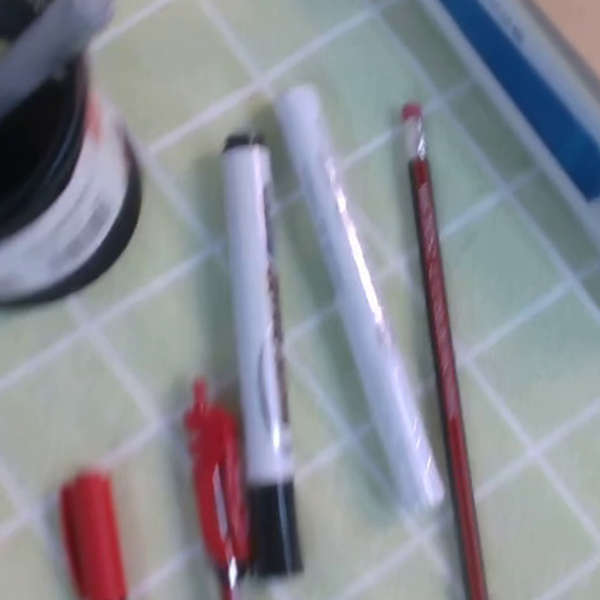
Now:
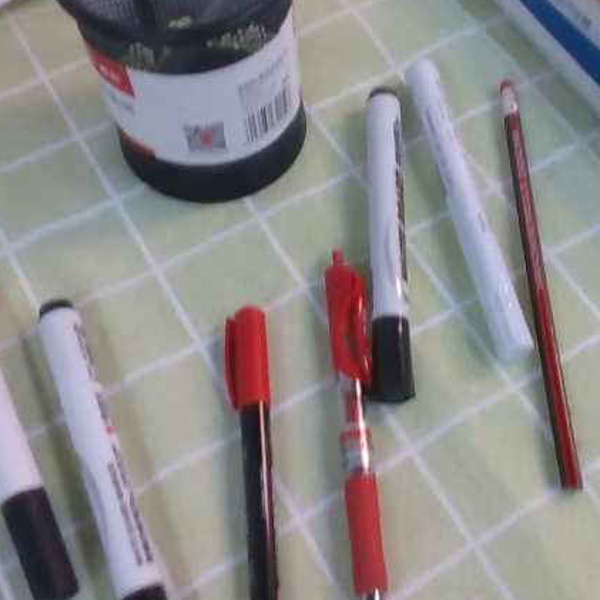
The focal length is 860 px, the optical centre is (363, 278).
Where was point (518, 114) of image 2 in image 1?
[426, 158]
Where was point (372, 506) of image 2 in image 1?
out of view
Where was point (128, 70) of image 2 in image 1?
out of view
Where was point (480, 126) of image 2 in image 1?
[377, 169]
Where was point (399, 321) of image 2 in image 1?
[279, 486]
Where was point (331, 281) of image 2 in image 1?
[192, 431]
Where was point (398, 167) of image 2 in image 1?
[270, 260]
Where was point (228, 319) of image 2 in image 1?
[63, 487]
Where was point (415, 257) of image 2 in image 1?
[298, 372]
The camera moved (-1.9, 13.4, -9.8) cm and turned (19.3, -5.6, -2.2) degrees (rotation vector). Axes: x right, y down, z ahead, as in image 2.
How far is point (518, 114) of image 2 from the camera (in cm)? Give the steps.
Same point in image 1: (426, 158)
Lens distortion: small
Without the rotation = (426, 158) rotated by (-19.3, 5.6, 2.2) degrees = (512, 455)
Disparity in y = 455 - 114 = 341 px
Pixels from centre = 455 - 278 = 177 px
Depth = (focal length * move down - pixels from centre * move ahead) / disparity = (860 * 13.4 - 177 * (-9.8)) / 341 = (11524 - (-1734.6)) / 341 = 13258.6 / 341 = 38.9 cm
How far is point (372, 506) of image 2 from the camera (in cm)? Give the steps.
Same point in image 1: out of view, so can't triangulate
Estimated depth ~ 30.0 cm
